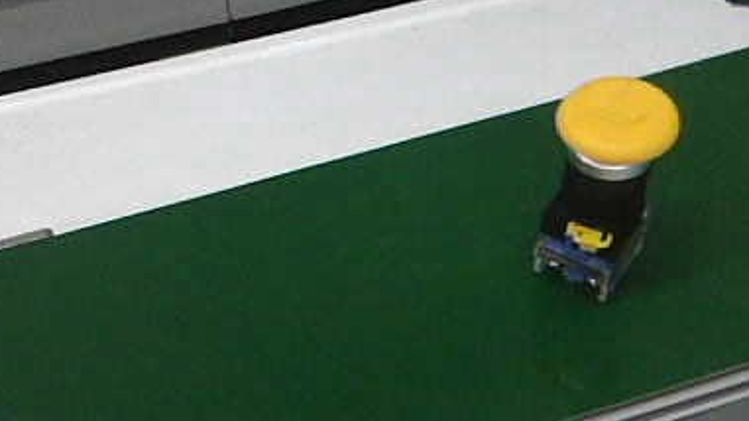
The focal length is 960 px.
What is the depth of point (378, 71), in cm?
54.2
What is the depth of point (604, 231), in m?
0.322
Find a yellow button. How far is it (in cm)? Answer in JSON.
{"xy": [616, 120], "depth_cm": 29.1}
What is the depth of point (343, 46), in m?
0.558
